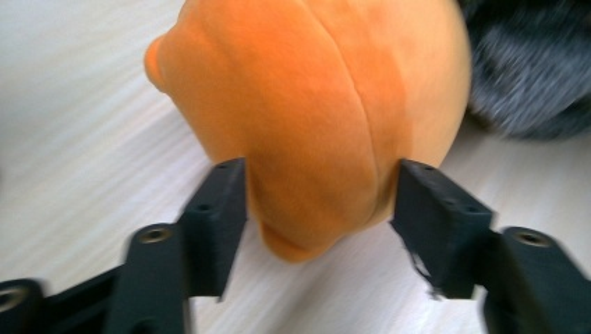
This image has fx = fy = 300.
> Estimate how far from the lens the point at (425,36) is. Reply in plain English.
11.3 centimetres, roughly.
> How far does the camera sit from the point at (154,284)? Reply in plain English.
5.2 centimetres.
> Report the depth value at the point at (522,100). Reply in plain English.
15.5 centimetres from the camera.
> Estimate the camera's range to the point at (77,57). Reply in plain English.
Somewhere near 21.6 centimetres.
